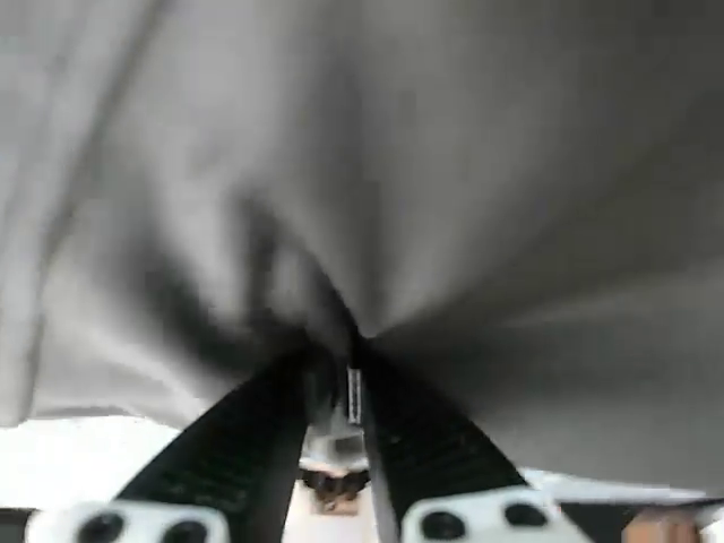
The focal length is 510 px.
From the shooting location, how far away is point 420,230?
0.105 metres

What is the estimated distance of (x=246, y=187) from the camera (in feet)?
0.334

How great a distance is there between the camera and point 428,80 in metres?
0.084

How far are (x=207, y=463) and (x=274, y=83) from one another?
0.065m

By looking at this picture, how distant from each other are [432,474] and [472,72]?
66 mm

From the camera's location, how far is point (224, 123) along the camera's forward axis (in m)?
0.093

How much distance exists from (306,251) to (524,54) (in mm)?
56

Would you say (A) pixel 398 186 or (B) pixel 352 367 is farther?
(B) pixel 352 367

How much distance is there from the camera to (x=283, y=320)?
0.411 feet

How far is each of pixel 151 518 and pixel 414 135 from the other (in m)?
0.073

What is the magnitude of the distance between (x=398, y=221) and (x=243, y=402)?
4.9cm

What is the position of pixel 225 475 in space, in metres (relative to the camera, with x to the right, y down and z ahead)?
(-0.021, 0.035, 0.086)

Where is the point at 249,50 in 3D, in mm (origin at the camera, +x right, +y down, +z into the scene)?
(-16, -35, 83)

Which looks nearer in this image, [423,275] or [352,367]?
[423,275]

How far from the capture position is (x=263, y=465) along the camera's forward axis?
0.293 ft

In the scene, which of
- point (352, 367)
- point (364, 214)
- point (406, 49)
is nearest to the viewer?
point (406, 49)

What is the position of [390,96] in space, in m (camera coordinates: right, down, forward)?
(0.007, -0.029, 0.087)

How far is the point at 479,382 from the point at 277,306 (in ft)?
0.185

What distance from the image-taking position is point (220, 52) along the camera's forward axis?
0.084m

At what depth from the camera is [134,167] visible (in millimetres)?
103

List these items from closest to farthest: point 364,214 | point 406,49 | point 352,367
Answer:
point 406,49, point 364,214, point 352,367

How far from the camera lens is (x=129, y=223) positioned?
0.112 meters

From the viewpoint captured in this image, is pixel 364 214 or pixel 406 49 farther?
pixel 364 214
